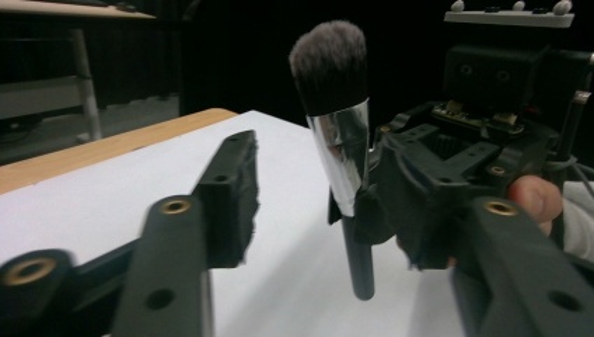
* **sensor-to-point (x=248, y=312) distance:** 23.3 centimeters
* **nearer to lens (the makeup brush at pixel (x=343, y=159) / point (x=160, y=61)):** the makeup brush at pixel (x=343, y=159)
* **camera depth of point (x=279, y=164):** 45.1 centimeters
* **measured distance point (x=248, y=312) to the makeup brush at pixel (x=343, y=159):** 16.5 centimeters
* **camera range to point (x=266, y=170):** 43.1 centimeters
* **direct distance point (x=279, y=164)–point (x=558, y=166):** 32.1 centimeters
* **sensor-to-point (x=558, y=166) distance:** 19.9 centimeters
